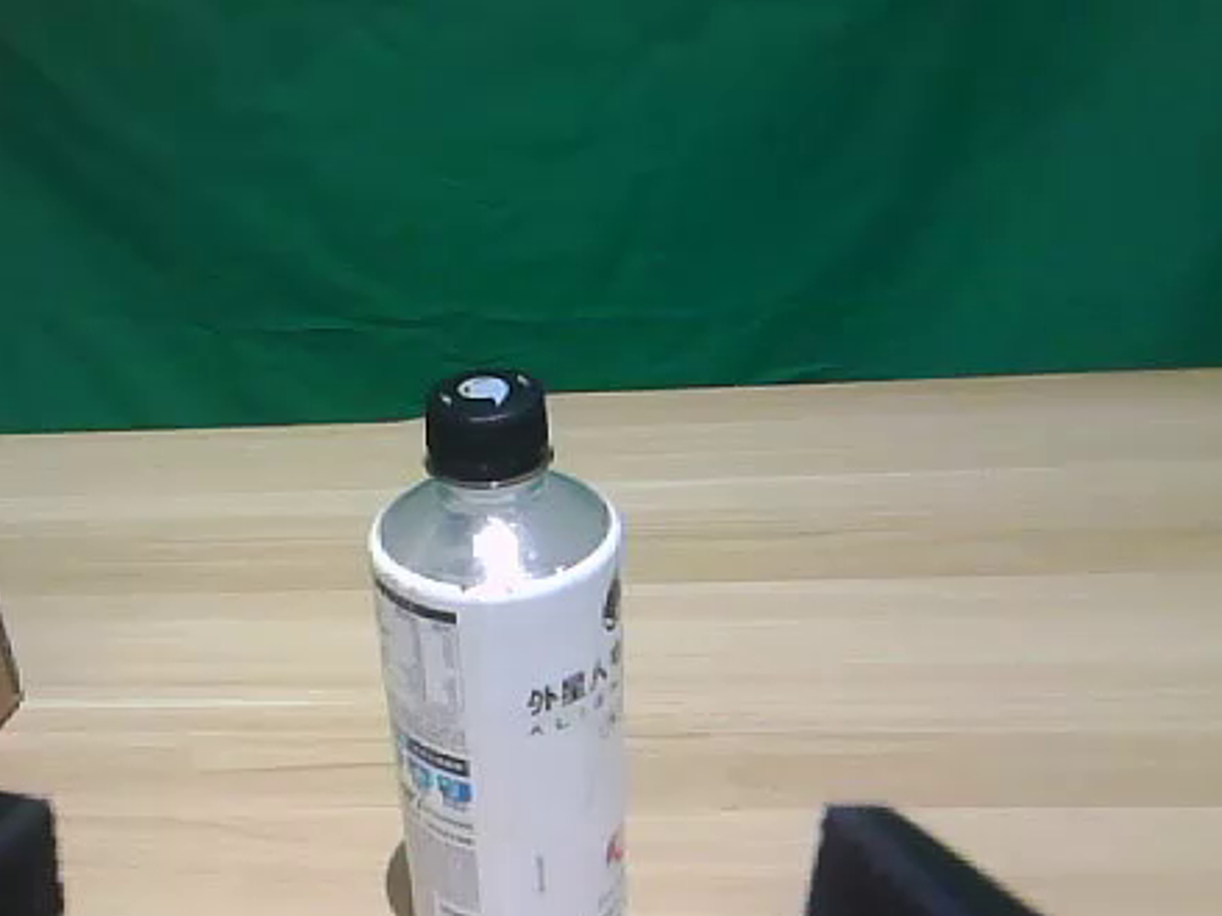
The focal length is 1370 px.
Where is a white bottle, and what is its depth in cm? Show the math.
Pixel: (505, 719)
Opposite edges: (386, 692), (623, 690)
Size in the image = sqrt((623 - 386)**2 + (692 - 690)**2) = 237 px
Actual size ~ 6.2 cm
Depth = focal length * actual size / size in the image = 1370 * 6.2 / 237 = 35.8 cm
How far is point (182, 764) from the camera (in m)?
0.517
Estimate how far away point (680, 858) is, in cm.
45.5
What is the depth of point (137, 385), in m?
0.761
